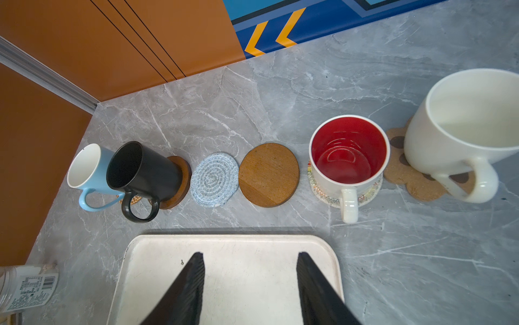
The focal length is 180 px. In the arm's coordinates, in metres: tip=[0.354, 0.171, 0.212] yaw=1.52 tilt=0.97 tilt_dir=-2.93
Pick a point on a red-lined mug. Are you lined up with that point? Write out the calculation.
Red-lined mug: pixel (348, 150)
Spot straight below the gripper: (300, 255)
Gap right in the image ~ 0.090 m
Gap up in the image ~ 0.132 m
Image right, in the arm's axes = (cos(yaw), sin(yaw)) = (cos(1.52), sin(1.52)) = (0.051, 0.999)
Image up, in the arm's axes = (-sin(yaw), cos(yaw)) = (-0.999, 0.051)
Move = gap right * image right + gap up * image up = 0.090 * (0.051, 0.999) + 0.132 * (-0.999, 0.051) = (-0.127, 0.097) m
New position = tip + move = (0.354, 0.171) + (-0.127, 0.097) = (0.227, 0.268) m
Length of the move = sqrt((-0.127)**2 + 0.097**2) = 0.160 m
Lined up (within 0.02 m)? 0.160 >= 0.02, so no
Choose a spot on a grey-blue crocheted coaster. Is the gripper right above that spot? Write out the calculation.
Grey-blue crocheted coaster: pixel (215, 175)
Spot straight below the gripper: (300, 255)
Gap right in the image ~ -0.147 m
Gap up in the image ~ 0.132 m
Image right, in the arm's axes = (cos(yaw), sin(yaw)) = (cos(1.52), sin(1.52)) = (0.051, 0.999)
Image up, in the arm's axes = (-sin(yaw), cos(yaw)) = (-0.999, 0.051)
Move = gap right * image right + gap up * image up = -0.147 * (0.051, 0.999) + 0.132 * (-0.999, 0.051) = (-0.139, -0.140) m
New position = tip + move = (0.354, 0.171) + (-0.139, -0.140) = (0.215, 0.031) m
Length of the move = sqrt((-0.139)**2 + (-0.140)**2) = 0.197 m
Lined up (within 0.02 m)? 0.197 >= 0.02, so no
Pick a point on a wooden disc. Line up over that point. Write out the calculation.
Wooden disc: pixel (269, 168)
Spot straight below the gripper: (300, 255)
Gap right in the image ~ -0.037 m
Gap up in the image ~ 0.127 m
Image right, in the arm's axes = (cos(yaw), sin(yaw)) = (cos(1.52), sin(1.52)) = (0.051, 0.999)
Image up, in the arm's axes = (-sin(yaw), cos(yaw)) = (-0.999, 0.051)
Move = gap right * image right + gap up * image up = -0.037 * (0.051, 0.999) + 0.127 * (-0.999, 0.051) = (-0.129, -0.030) m
New position = tip + move = (0.354, 0.171) + (-0.129, -0.030) = (0.225, 0.141) m
Length of the move = sqrt((-0.129)**2 + (-0.030)**2) = 0.132 m
Already lined up (within 0.02 m)? 0.132 >= 0.02, so no
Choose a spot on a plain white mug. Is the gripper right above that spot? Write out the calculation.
Plain white mug: pixel (463, 112)
Spot straight below the gripper: (300, 255)
Gap right in the image ~ 0.206 m
Gap up in the image ~ 0.136 m
Image right, in the arm's axes = (cos(yaw), sin(yaw)) = (cos(1.52), sin(1.52)) = (0.051, 0.999)
Image up, in the arm's axes = (-sin(yaw), cos(yaw)) = (-0.999, 0.051)
Move = gap right * image right + gap up * image up = 0.206 * (0.051, 0.999) + 0.136 * (-0.999, 0.051) = (-0.125, 0.213) m
New position = tip + move = (0.354, 0.171) + (-0.125, 0.213) = (0.229, 0.384) m
Length of the move = sqrt((-0.125)**2 + 0.213**2) = 0.247 m
Lined up (within 0.02 m)? 0.247 >= 0.02, so no
